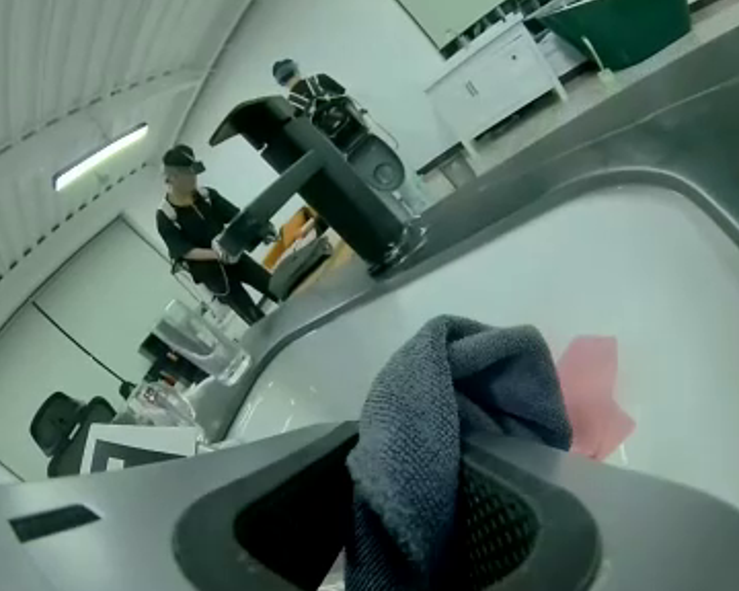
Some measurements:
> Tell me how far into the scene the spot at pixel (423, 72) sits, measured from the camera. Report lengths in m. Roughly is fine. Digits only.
2.62
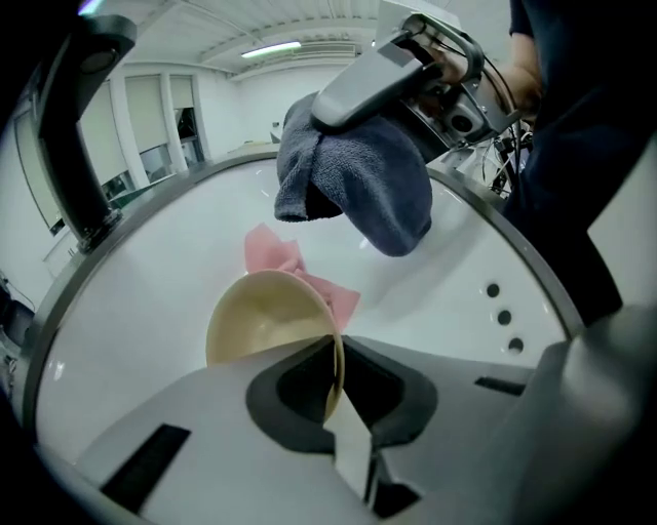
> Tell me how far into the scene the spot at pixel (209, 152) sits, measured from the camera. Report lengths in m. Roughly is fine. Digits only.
2.59
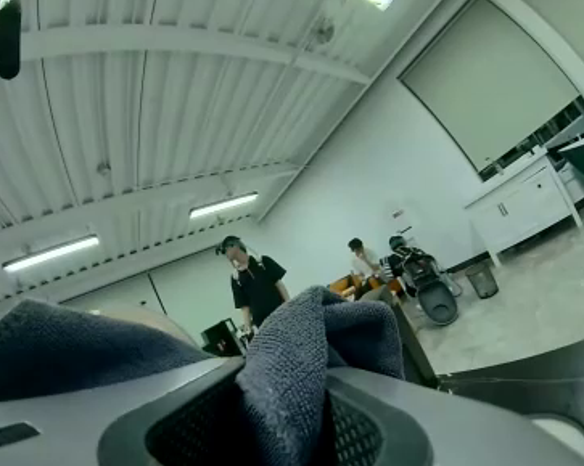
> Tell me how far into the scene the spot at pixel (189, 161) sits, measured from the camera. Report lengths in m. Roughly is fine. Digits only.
2.72
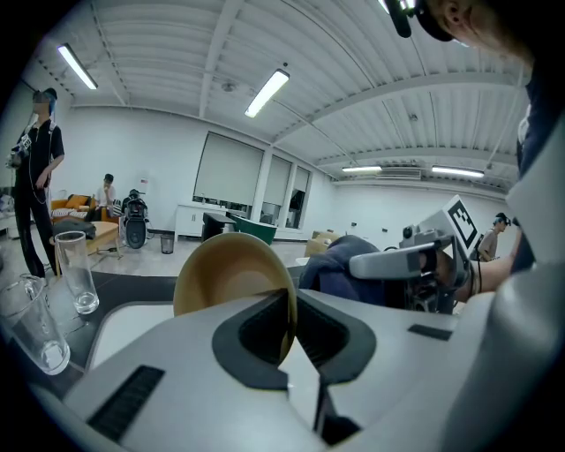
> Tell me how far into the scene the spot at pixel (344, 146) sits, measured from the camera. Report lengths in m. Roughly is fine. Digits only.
2.91
